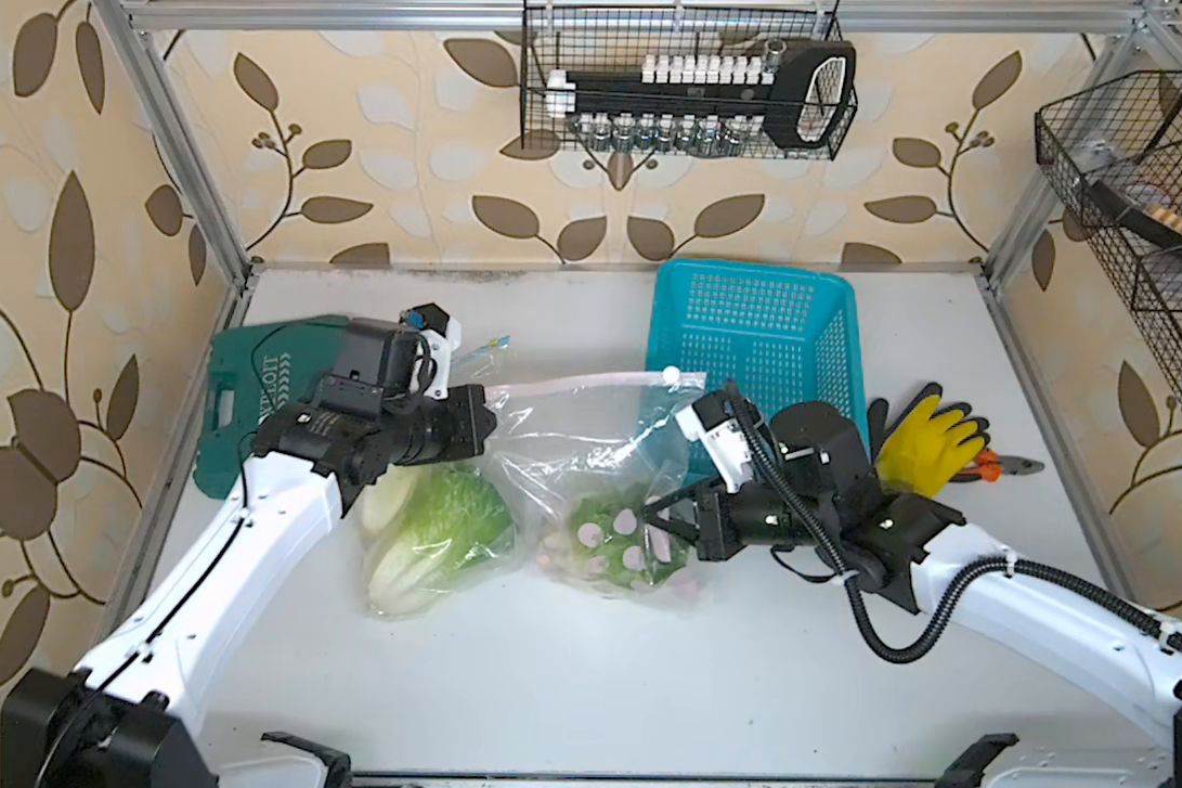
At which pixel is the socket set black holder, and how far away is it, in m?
(800, 92), 0.849 m
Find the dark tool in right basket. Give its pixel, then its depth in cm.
(1103, 198), 77.3 cm
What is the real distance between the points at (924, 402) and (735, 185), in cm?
39.4
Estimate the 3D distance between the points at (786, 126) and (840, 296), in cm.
28.3
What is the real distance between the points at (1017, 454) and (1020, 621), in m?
0.573
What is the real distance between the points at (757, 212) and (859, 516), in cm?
64.5
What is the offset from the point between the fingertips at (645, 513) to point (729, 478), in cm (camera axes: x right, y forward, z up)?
6.9, -7.3, 4.6
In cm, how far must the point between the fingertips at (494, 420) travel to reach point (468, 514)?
11.6
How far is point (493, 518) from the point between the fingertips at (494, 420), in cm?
12.0
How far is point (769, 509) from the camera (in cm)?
69.5
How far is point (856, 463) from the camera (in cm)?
63.8
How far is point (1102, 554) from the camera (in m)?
0.970
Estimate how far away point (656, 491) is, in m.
0.780
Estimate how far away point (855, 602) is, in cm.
59.7
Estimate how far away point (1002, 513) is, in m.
0.977
